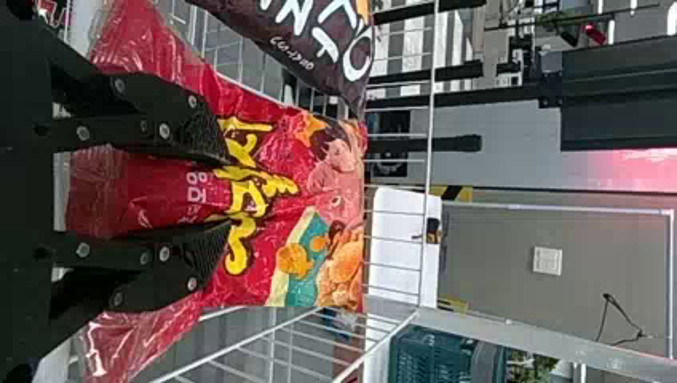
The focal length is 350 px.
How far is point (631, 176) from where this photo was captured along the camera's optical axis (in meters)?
1.613

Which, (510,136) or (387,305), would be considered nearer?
(387,305)

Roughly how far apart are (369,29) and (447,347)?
79.7cm

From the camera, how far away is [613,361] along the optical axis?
26.8 centimetres

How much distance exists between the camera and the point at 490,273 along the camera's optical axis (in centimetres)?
186.4

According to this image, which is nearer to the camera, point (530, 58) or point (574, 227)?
point (574, 227)

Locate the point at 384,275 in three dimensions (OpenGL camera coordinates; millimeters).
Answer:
(107, -227, -921)

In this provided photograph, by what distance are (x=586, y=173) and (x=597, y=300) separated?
61.3 centimetres

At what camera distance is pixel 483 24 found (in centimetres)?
628.6

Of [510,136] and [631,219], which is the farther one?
[510,136]

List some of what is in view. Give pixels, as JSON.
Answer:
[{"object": "red bag", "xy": [259, 264]}]

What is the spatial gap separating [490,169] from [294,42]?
1.879 meters

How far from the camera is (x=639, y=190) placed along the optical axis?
1.597 m

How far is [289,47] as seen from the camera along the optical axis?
0.227 m

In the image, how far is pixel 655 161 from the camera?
1.576 m

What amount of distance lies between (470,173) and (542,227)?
0.458 metres

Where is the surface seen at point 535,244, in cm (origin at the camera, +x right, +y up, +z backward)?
(98.5, -28.3, -176.9)

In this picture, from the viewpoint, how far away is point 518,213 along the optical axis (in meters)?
1.819
